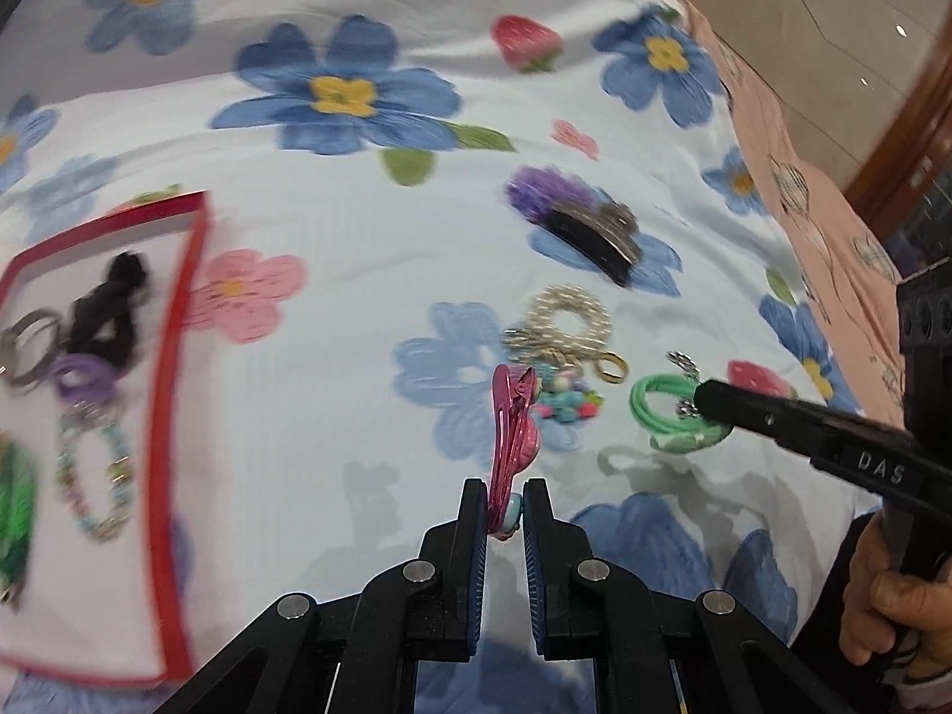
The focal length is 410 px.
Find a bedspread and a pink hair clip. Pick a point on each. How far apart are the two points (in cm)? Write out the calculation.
Bedspread: at (353, 104), depth ≈ 35.2 cm
Pink hair clip: at (515, 389), depth ≈ 13.7 cm
Offset in the image plane ≈ 35.4 cm
Depth offset = 35.2 - 13.7 = 21.5 cm
Straight-line distance = √(offset in the image plane² + depth offset²) = √(35.4² + 21.5²) = 41.4 cm
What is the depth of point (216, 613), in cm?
11.4
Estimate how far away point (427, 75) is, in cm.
40.2
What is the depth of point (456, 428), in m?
0.202
